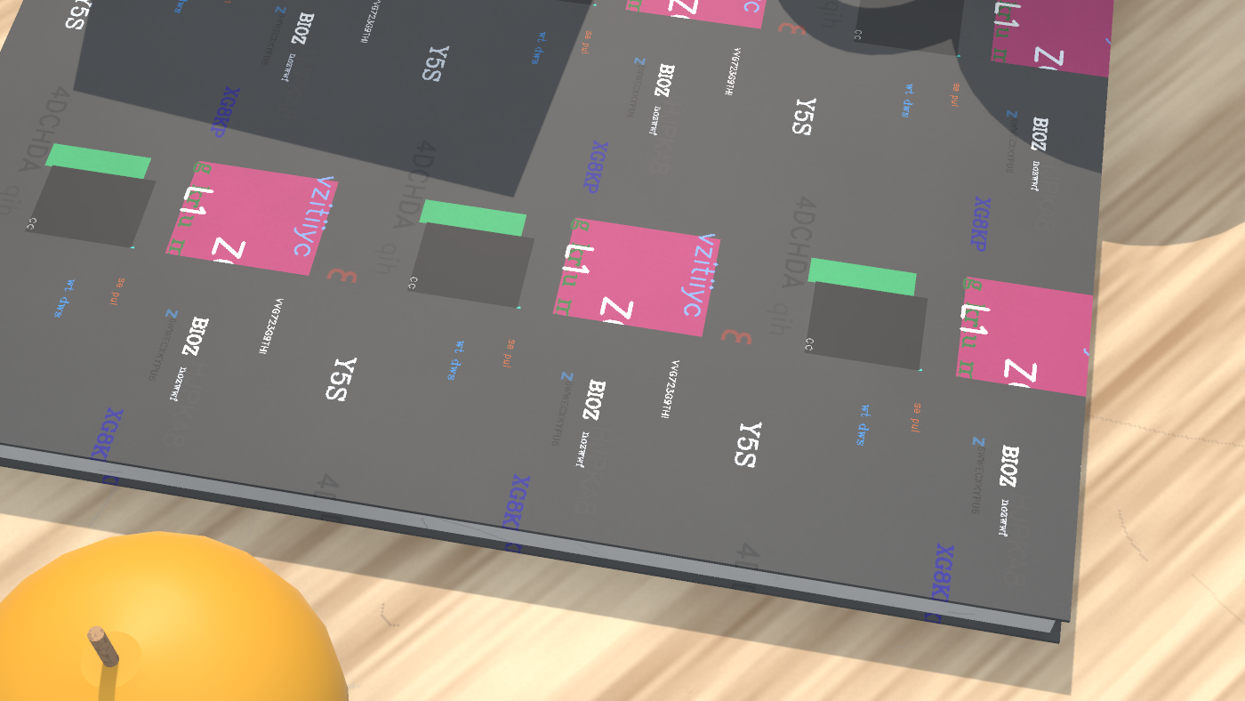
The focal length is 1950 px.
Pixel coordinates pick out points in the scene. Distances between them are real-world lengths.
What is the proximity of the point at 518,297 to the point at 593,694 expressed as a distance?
0.082 meters

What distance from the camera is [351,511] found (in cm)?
37.6

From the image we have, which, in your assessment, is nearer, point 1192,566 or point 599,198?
point 1192,566

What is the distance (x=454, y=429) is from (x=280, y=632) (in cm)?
7.4

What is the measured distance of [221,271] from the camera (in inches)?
15.56

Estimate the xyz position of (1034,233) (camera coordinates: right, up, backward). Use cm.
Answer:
(8.5, 2.4, -40.0)

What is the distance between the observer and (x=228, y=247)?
1.307ft

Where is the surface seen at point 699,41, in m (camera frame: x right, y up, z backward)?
(0.017, 0.068, -0.426)

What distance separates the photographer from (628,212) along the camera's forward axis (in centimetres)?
40.3

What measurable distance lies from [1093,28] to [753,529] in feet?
0.476

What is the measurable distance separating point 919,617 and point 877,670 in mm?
13

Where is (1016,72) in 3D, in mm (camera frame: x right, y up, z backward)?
(85, 60, -422)

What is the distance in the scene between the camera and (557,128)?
1.358ft

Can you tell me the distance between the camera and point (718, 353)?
385mm

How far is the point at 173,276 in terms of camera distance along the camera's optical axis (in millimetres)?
395

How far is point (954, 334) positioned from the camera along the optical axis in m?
0.387

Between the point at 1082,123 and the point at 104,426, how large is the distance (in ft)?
0.693

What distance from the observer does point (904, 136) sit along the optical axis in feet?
1.354

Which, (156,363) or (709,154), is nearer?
(156,363)

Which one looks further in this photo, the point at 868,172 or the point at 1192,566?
the point at 868,172

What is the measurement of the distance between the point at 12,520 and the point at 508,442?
0.321 ft
